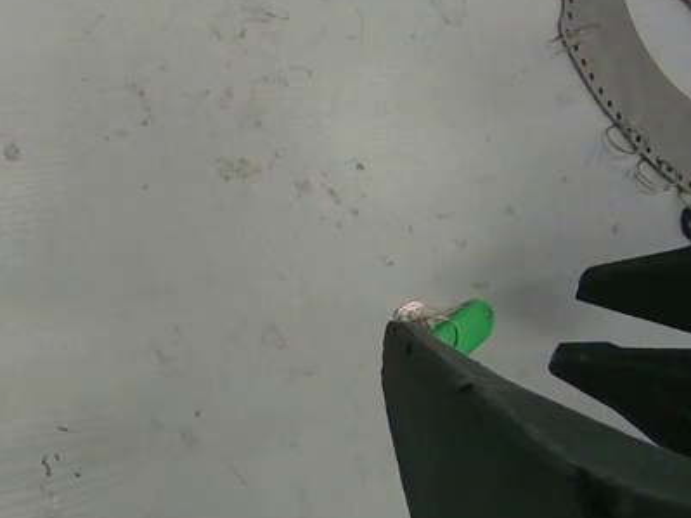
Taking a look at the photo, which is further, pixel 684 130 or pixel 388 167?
pixel 684 130

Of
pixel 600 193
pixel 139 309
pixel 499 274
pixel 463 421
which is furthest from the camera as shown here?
pixel 600 193

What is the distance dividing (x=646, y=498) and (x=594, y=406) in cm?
39.6

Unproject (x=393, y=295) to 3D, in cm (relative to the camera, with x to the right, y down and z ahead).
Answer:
(2.2, 1.8, 38.5)

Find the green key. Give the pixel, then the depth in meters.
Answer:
(466, 323), 0.401 meters

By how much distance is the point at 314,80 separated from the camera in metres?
0.365

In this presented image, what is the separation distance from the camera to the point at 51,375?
0.296 metres

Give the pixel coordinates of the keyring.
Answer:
(615, 38)

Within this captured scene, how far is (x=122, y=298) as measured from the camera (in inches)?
12.30

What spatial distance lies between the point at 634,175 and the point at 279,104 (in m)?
0.231

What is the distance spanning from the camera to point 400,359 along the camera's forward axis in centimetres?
14.3

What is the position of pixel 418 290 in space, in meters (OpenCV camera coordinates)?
(0.035, 0.016, 0.392)

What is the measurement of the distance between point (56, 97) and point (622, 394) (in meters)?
0.254

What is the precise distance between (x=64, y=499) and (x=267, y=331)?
115mm

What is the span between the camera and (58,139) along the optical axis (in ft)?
0.984

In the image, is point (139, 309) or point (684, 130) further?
point (684, 130)

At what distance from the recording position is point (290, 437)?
1.156 ft

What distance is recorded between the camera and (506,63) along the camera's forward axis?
42.7 centimetres

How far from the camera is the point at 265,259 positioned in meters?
0.348
